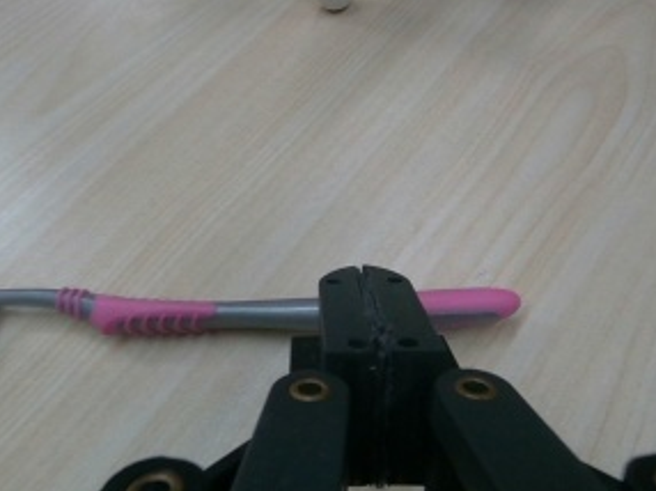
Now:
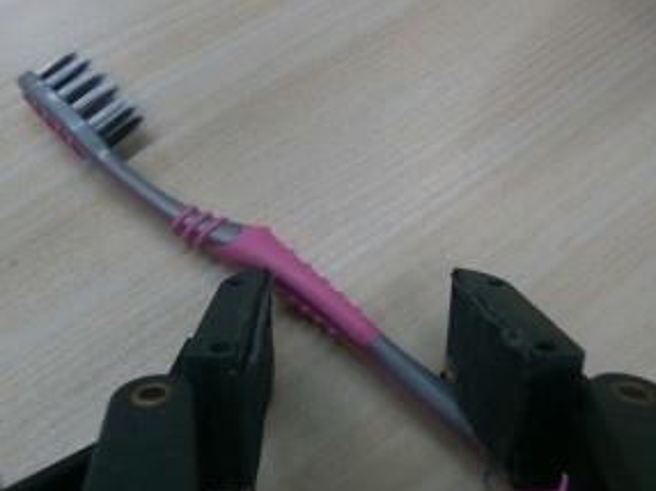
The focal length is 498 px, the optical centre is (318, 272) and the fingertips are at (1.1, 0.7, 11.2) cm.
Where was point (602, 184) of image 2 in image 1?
[371, 123]
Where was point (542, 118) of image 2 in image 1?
[320, 99]
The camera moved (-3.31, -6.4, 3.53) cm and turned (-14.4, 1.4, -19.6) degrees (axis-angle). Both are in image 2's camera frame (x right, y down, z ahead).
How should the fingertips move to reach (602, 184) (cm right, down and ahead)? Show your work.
In image 1: (371, 123)
Lens distortion: small
Without the rotation = (371, 123) rotated by (14.4, -1.4, 19.6) degrees = (439, 4)
Parallax in y = 4 − 184 = -180 px
Pixels from centre = 4 − 272 = -268 px
Depth = (focal length × move down − pixels from centre × move ahead) / parallax = (498 × (-6.4) − (-268) × 3.53) / (-180) = (-3187.2 − (-946.04)) / (-180) = -2241.16 / (-180) = 12.5 cm
Right of the camera = (x − centre x) × depth / focal length = (602 − 318) × 12.5 / 498 = 7.1 cm
Down from the camera = (y − centre y) × depth / focal length = (184 − 272) × 12.5 / 498 = -2.2 cm
Offset = (right, down, depth) − fingertips = (7.1, -2.2, 12.5) − (1.1, 0.7, 11.2) = (6.0, -2.9, 1.3) cm
Is that point where the fingertips would close? no
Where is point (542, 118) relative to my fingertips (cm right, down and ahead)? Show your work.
In image 1: (320, 99)
Lens distortion: small
Without the rotation = (320, 99) rotated by (14.4, -1.4, 19.6) degrees = (396, -45)
Parallax in y = -45 − 118 = -163 px
Pixels from centre = -45 − 272 = -317 px
Depth = (focal length × move down − pixels from centre × move ahead) / parallax = (498 × (-6.4) − (-317) × 3.53) / (-163) = (-3187.2 − (-1119.01)) / (-163) = -2068.19 / (-163) = 12.7 cm
Right of the camera = (x − centre x) × depth / focal length = (542 − 318) × 12.7 / 498 = 5.7 cm
Down from the camera = (y − centre y) × depth / focal length = (118 − 272) × 12.7 / 498 = -3.9 cm
Offset = (right, down, depth) − fingertips = (5.7, -3.9, 12.7) − (1.1, 0.7, 11.2) = (4.6, -4.6, 1.5) cm
Is that point where the fingertips would close? no
